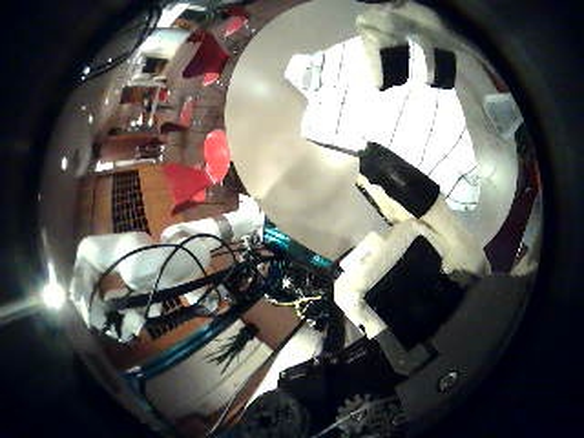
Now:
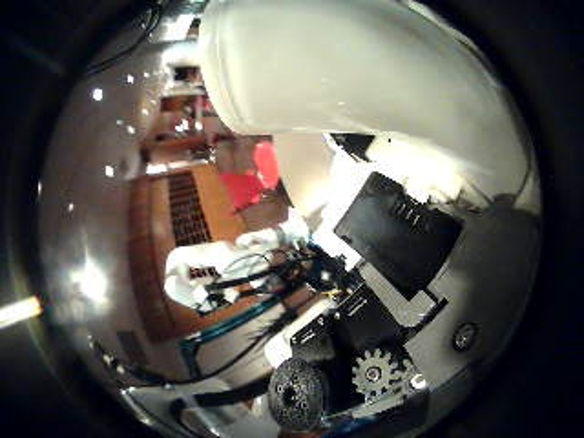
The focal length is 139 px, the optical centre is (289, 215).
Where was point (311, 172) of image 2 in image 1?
[269, 134]
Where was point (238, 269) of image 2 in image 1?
[153, 275]
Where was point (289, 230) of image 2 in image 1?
[236, 221]
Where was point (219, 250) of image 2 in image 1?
[125, 245]
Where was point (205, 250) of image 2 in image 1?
[110, 243]
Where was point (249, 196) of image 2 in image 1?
[193, 193]
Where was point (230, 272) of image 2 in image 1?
[143, 281]
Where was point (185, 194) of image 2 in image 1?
[129, 196]
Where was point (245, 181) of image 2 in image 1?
[189, 175]
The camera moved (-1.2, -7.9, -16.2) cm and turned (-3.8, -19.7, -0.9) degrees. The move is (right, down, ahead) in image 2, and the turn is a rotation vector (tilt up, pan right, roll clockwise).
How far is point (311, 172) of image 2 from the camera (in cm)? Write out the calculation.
Match in image 1: (269, 134)
Lens distortion: too large to triangulate
Estimated depth ≈ 47.4 cm
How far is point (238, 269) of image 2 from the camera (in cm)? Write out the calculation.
Match in image 1: (153, 275)
Lens distortion: too large to triangulate
Estimated depth ≈ 41.7 cm
